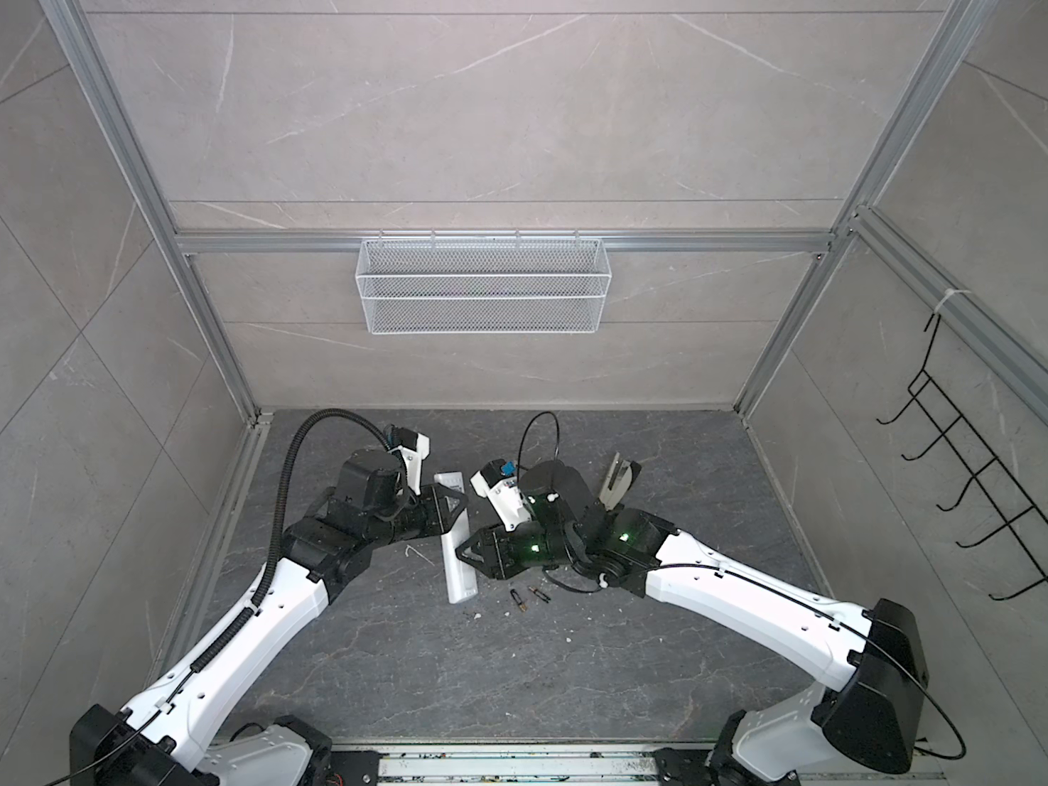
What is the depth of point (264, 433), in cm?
120.0
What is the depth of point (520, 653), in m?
0.872
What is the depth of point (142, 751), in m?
0.453
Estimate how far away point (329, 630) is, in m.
0.897
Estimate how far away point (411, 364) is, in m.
1.168
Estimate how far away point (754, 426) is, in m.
1.264
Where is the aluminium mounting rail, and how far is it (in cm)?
(455, 783), 76.0 cm
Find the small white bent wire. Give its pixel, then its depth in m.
(408, 546), 0.999 m
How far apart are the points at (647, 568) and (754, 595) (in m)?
0.095
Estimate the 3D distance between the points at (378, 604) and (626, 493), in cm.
53.6
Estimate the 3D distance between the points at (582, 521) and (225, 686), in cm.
37.1
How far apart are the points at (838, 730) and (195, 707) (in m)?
0.546
